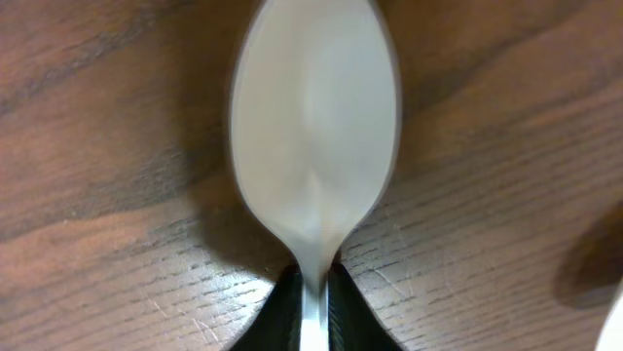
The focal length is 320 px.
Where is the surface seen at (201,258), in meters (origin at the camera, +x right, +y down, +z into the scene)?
(-0.032, 0.026, 0.096)

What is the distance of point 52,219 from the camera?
91mm

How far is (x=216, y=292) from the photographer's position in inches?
3.92

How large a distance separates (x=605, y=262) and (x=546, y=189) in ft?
0.117

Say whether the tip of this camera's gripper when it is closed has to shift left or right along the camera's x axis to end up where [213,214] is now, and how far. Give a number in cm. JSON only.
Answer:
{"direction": "left", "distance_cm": 2.7}

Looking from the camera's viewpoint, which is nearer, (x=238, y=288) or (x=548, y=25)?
(x=548, y=25)

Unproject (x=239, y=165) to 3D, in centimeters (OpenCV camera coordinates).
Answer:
(-1.9, -0.2, 8.6)

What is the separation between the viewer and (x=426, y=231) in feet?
0.310

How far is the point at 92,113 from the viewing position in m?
0.081

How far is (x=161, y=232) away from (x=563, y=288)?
0.129 meters

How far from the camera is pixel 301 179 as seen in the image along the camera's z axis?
0.085m

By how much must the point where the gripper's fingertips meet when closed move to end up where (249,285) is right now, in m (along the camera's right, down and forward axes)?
(-0.018, 0.000, 0.004)

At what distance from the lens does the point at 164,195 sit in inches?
3.50

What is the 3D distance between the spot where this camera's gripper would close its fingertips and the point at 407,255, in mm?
32

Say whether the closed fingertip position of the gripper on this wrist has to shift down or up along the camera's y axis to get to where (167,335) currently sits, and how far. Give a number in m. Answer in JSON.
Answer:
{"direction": "down", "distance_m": 0.019}

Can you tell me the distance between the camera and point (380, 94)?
3.15 inches

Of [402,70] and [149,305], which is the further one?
[149,305]

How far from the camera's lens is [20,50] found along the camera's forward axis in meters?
0.076

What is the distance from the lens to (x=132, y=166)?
0.086 m

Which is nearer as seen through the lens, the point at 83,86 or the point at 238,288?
the point at 83,86

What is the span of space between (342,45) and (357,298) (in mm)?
59

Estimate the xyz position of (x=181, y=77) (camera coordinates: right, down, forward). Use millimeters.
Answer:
(-32, -24, 79)

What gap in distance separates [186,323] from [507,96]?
118 millimetres

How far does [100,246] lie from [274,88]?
2.77 inches
